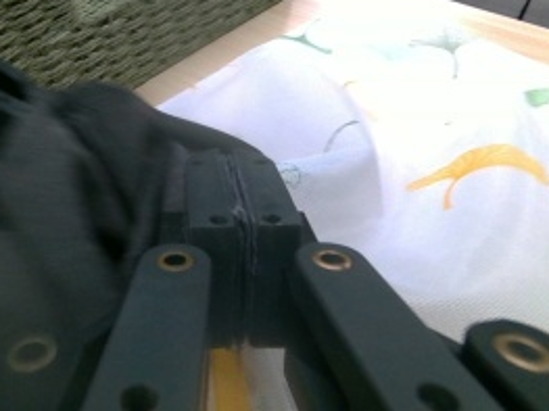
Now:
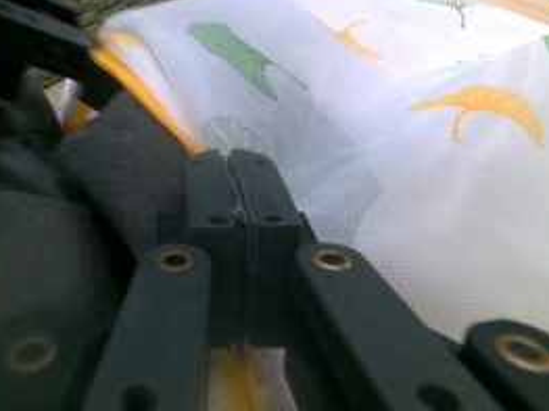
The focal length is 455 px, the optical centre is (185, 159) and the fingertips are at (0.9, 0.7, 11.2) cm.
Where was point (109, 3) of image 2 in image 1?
[90, 64]
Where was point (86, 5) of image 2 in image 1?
[67, 68]
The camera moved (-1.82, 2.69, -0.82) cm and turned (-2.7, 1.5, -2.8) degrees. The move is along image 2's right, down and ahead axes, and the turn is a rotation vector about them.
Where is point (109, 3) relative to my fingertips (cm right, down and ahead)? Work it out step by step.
Match in image 1: (90, 64)
Lens distortion: small
Without the rotation = (90, 64) rotated by (2.7, -1.5, 2.8) degrees = (82, 36)
Disparity in y = 36 - 3 = 33 px
Pixels from centre = 36 - 159 = -123 px
Depth = (focal length * move down - pixels from centre * move ahead) / disparity = (455 * 2.69 - (-123) * (-0.82)) / 33 = (1223.95 - 100.86) / 33 = 1123.09 / 33 = 34.0 cm
Right of the camera = (x - centre x) * depth / focal length = (109 - 185) * 34.0 / 455 = -5.7 cm
Down from the camera = (y - centre y) * depth / focal length = (3 - 159) * 34.0 / 455 = -11.7 cm
Offset = (right, down, depth) - fingertips = (-5.7, -11.7, 34.0) - (0.9, 0.7, 11.2) = (-6.6, -12.4, 22.8) cm
Is that point where the fingertips would close? no
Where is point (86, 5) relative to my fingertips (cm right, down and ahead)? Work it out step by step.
Match in image 1: (67, 68)
Lens distortion: small
Without the rotation = (67, 68) rotated by (2.7, -1.5, 2.8) degrees = (58, 39)
Disparity in y = 39 - 5 = 34 px
Pixels from centre = 39 - 159 = -120 px
Depth = (focal length * move down - pixels from centre * move ahead) / disparity = (455 * 2.69 - (-120) * (-0.82)) / 34 = (1223.95 - 98.4) / 34 = 1125.55 / 34 = 33.1 cm
Right of the camera = (x - centre x) * depth / focal length = (86 - 185) * 33.1 / 455 = -7.2 cm
Down from the camera = (y - centre y) * depth / focal length = (5 - 159) * 33.1 / 455 = -11.2 cm
Offset = (right, down, depth) - fingertips = (-7.2, -11.2, 33.1) - (0.9, 0.7, 11.2) = (-8.1, -11.9, 21.9) cm
Is that point where the fingertips would close? no
